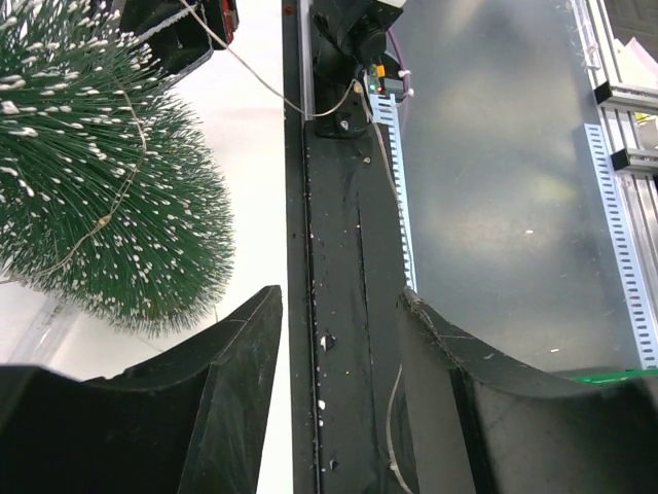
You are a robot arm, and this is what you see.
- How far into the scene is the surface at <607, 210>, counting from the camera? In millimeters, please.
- 622 millimeters.
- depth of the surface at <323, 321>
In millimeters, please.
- 445 millimeters.
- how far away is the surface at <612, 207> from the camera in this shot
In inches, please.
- 24.7 inches.
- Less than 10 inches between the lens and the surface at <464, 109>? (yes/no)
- No.
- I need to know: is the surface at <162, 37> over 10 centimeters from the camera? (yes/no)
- Yes.
